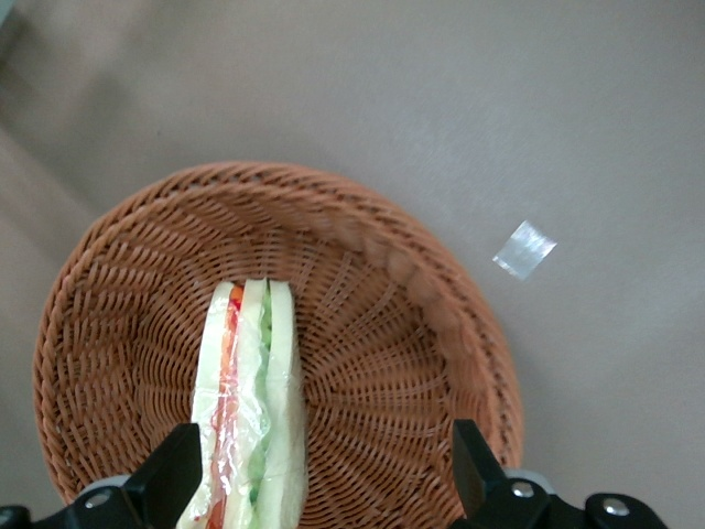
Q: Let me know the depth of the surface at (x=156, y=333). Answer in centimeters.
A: 29.7 centimeters
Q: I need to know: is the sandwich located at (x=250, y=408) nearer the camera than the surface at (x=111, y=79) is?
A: yes
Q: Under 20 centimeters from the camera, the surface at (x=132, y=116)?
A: no
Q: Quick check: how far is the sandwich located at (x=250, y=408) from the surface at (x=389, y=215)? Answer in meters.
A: 0.120 meters
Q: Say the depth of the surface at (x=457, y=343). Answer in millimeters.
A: 242 millimeters
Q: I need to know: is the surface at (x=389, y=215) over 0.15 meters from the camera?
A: yes
